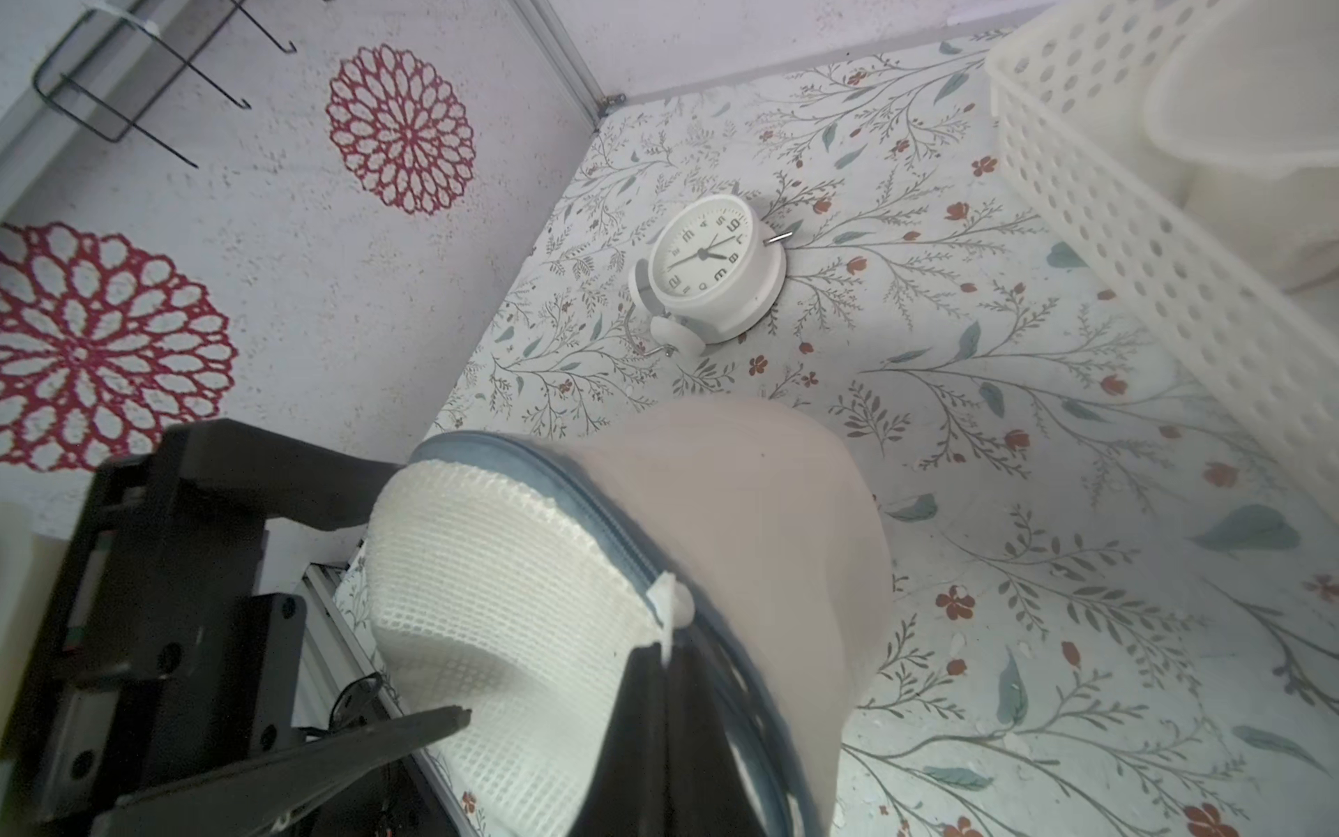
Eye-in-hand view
The white perforated basket near (1071, 71) is the target; the vertical direction the white twin-bell alarm clock needs to travel in the image is up.
direction to move the white twin-bell alarm clock to reach the white perforated basket near (1071, 71), left or right: right
